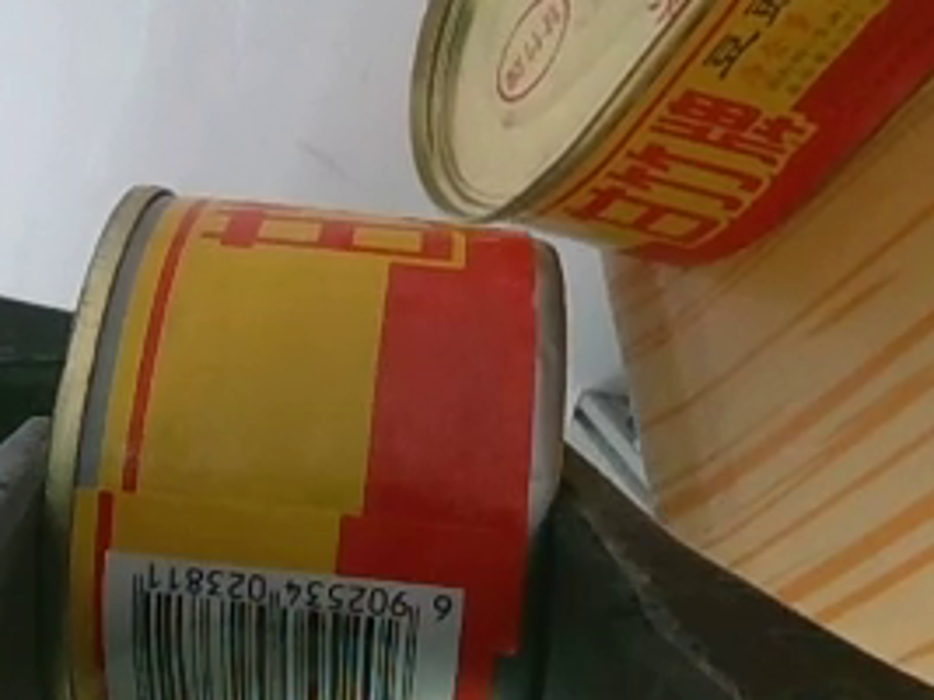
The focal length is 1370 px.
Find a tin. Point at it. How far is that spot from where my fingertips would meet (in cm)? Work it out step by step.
Where the fingertips would meet: pixel (298, 448), depth: about 14.9 cm
Tin: pixel (309, 407), depth: about 12.0 cm
Ahead = object depth - fingertip depth = 12.0 - 14.9 = -2.9 cm
Right of the fingertips: about 0.1 cm
Down from the fingertips: about -0.7 cm
Total distance = sqrt(ahead^2 + right^2 + down^2) = sqrt((-2.9)^2 + 0.1^2 + (-0.7)^2) = 3.0 cm
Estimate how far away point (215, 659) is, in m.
0.123
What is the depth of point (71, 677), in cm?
12.1
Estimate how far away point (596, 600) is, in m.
0.100
